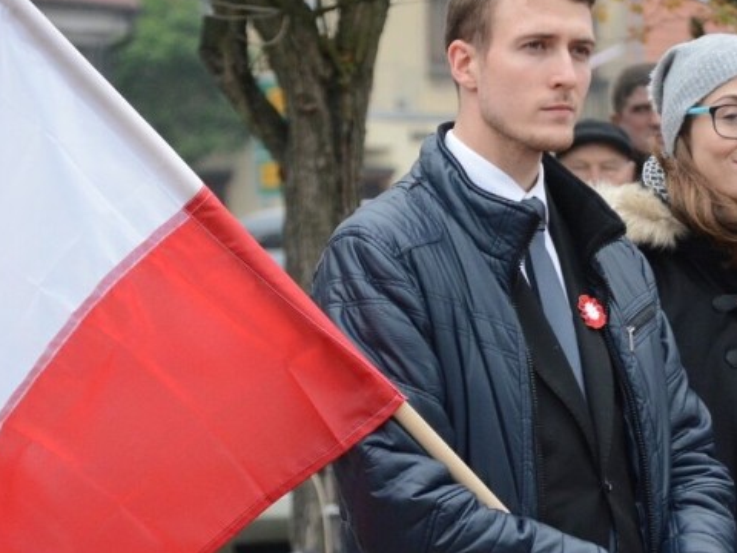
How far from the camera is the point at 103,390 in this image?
19.4 ft

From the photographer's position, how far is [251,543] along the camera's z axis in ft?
44.2

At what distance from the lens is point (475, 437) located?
6023 millimetres

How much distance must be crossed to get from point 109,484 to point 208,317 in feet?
1.13

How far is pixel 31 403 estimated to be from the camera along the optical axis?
5870 mm

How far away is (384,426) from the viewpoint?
5.92m

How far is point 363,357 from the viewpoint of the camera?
594cm

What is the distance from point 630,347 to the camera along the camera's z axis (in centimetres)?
641

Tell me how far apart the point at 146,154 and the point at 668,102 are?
1790 millimetres

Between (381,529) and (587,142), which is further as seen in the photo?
(587,142)

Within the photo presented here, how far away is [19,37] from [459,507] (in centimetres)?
105

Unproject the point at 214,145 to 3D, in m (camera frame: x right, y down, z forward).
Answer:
(-2.48, -2.11, 57.94)

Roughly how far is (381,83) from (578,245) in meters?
55.4

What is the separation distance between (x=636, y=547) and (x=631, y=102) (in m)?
7.17

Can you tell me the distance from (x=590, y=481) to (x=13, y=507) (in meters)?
1.02

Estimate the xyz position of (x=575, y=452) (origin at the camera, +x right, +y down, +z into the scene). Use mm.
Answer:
(353, 301, 6136)

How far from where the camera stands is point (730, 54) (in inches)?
289

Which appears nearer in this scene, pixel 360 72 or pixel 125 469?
pixel 125 469

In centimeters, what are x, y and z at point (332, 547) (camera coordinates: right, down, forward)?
(-12, 89, 1176)

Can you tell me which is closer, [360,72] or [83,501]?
[83,501]

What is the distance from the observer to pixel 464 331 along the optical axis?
19.9 ft
